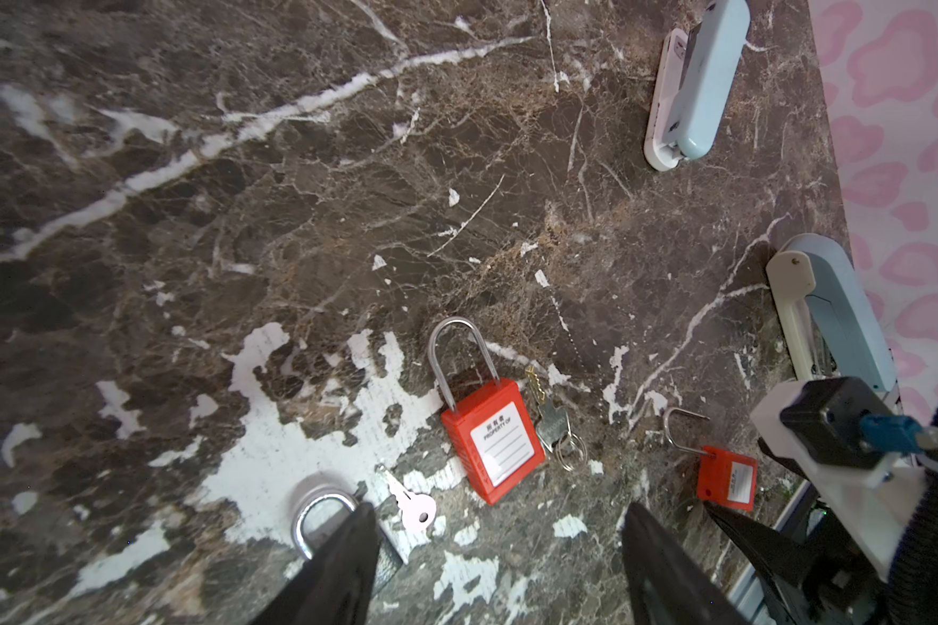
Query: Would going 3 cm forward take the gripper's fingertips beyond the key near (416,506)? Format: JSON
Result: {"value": false}
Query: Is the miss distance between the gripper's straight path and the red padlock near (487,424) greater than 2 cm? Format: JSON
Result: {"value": true}
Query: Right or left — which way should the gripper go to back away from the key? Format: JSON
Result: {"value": "right"}
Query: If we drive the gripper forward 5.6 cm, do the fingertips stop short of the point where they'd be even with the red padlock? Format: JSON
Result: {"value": true}
